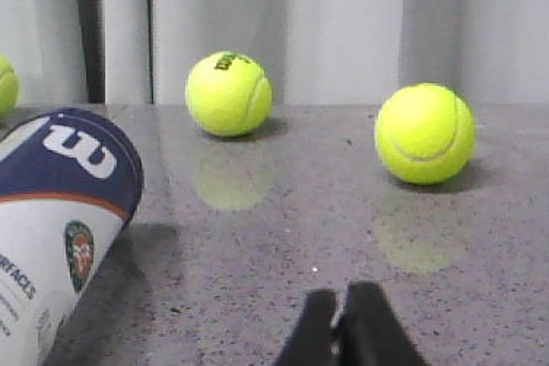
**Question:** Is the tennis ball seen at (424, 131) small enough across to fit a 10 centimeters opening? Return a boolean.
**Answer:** True

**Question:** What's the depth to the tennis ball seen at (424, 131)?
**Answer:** 450 millimeters.

